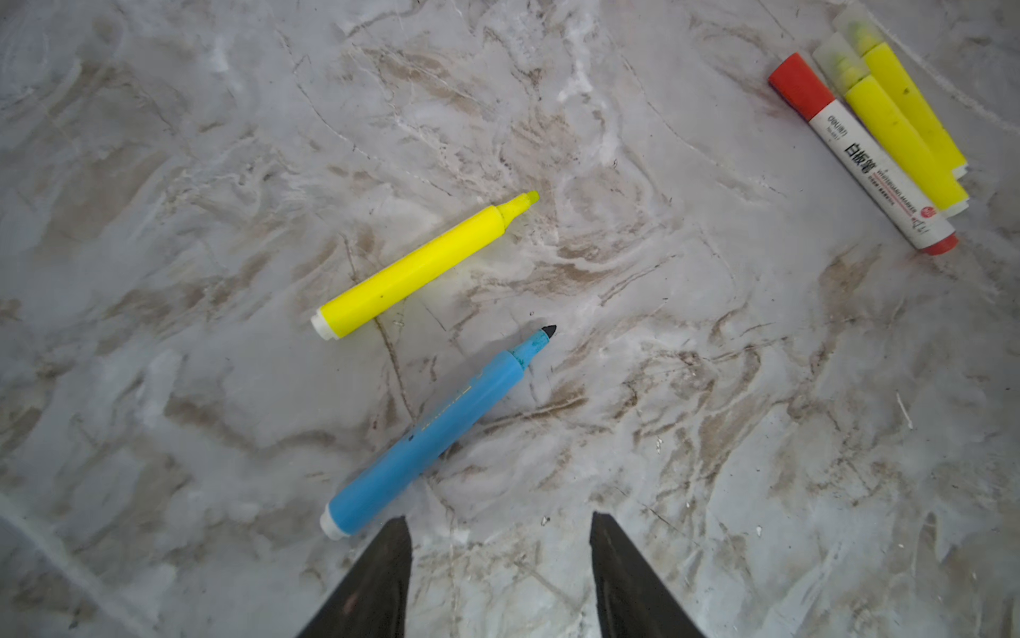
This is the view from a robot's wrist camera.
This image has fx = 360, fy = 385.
### How long is the red cap at x=795, y=81 physically? Give it in cm. A rough figure will do.
4

### Could you figure out which of the yellow highlighter at x=401, y=277 and the red cap at x=795, y=81 is farther away?
red cap

